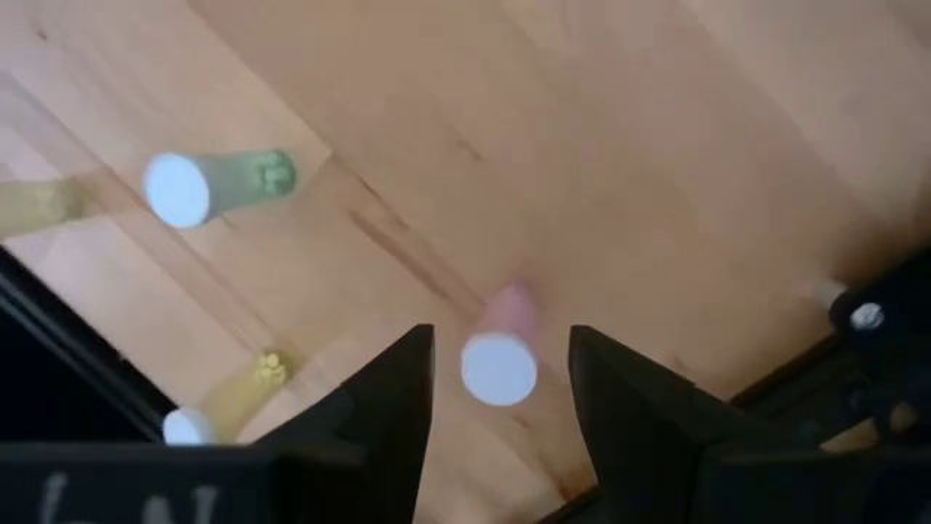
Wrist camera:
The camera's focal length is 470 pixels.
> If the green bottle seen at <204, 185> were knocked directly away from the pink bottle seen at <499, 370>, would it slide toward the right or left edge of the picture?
Left
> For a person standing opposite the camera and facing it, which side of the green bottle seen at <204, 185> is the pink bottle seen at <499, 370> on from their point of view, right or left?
Left
